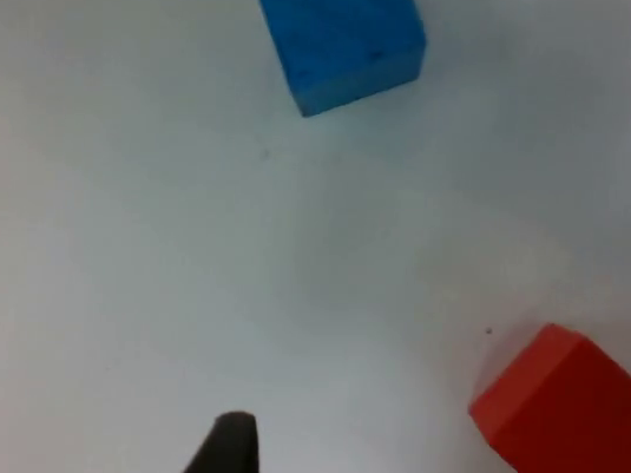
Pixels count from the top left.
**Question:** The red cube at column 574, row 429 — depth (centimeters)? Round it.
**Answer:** It's about 23cm away.

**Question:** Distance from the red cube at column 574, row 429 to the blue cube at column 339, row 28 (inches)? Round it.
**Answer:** Looks like 6in.

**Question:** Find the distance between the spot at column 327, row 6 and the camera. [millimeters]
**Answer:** That's 249mm.

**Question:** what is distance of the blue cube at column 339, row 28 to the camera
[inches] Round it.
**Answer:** The camera is 10in from the blue cube at column 339, row 28.

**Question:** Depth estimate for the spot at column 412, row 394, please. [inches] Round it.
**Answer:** 11in from the camera.

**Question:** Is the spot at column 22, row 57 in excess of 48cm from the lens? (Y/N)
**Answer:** N

